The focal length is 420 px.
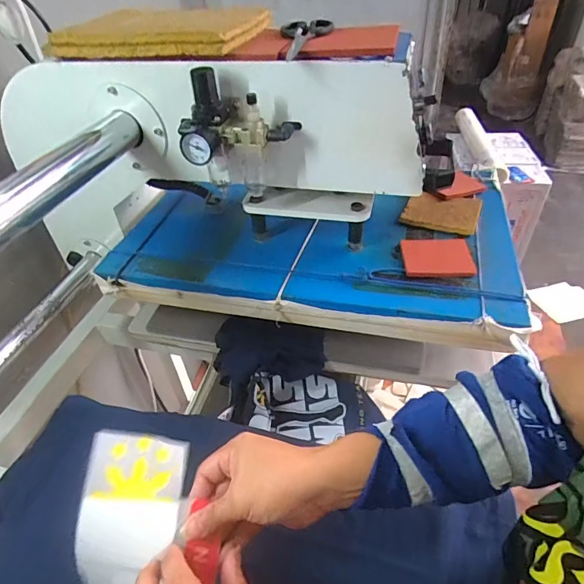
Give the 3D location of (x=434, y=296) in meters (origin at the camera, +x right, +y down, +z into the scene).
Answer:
(0.185, 0.005, 0.540)

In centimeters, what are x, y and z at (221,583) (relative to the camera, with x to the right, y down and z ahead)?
(-5.6, 23.0, 33.0)

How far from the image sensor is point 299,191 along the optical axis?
59.5cm

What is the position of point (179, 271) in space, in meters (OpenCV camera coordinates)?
(-0.169, -0.031, 0.627)

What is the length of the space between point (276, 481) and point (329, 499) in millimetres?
46

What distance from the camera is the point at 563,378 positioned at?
330 millimetres

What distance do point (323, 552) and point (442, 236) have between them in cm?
46.0

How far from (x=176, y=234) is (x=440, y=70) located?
3.974ft

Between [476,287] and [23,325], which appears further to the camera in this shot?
[23,325]

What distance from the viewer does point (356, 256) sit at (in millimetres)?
611

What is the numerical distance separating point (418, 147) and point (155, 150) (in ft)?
1.19

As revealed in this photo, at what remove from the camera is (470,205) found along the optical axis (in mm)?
690

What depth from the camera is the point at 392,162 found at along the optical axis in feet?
1.74

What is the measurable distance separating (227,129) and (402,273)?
0.30 m

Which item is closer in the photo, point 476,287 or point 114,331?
point 476,287

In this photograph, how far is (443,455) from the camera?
335 millimetres

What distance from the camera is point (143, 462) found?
357 millimetres

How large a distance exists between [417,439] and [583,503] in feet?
0.40

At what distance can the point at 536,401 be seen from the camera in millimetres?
329

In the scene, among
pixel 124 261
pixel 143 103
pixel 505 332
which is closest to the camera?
pixel 505 332

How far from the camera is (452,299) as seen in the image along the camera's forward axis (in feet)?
1.75

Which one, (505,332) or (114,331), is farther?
(114,331)

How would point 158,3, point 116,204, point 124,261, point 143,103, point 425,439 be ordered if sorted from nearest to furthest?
point 425,439 < point 143,103 < point 124,261 < point 116,204 < point 158,3
